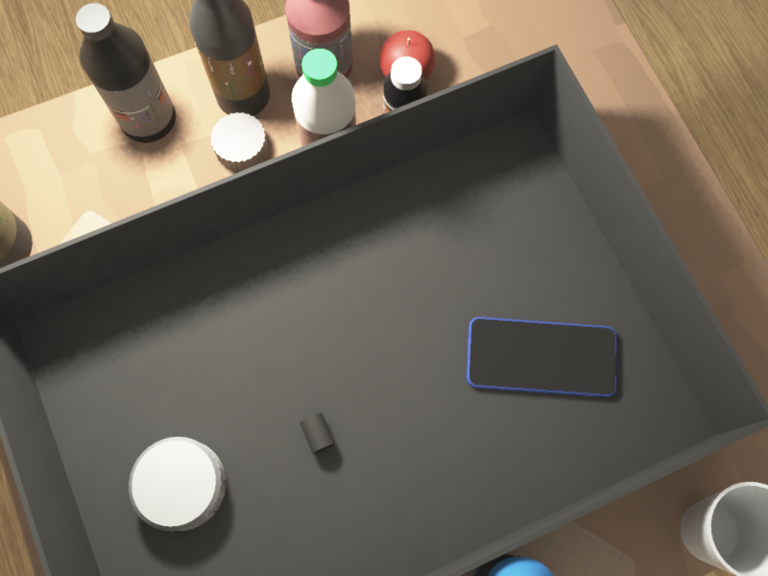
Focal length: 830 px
what depth is the cap seen at (239, 141) at
Tell me briefly.
Roughly 87.2 cm.
Give me the range from the camera to the spot at (676, 550). Tell me briefly.
Around 78.4 cm.
Report the depth value at the phone seen at (542, 357). Answer in a sentence.
Its depth is about 82.4 cm.
How far does the bottle seen at (124, 75) lie from the point of view of this shot? Tell me briefly.
Approximately 77.7 cm.
Give me the depth of the spot at (311, 497). Tell me briefly.
79.2 cm or so.
Tell me how far into the scene the spot at (408, 269) sits, measured from the camera. Answer in a sentence.
I'd estimate 85.8 cm.
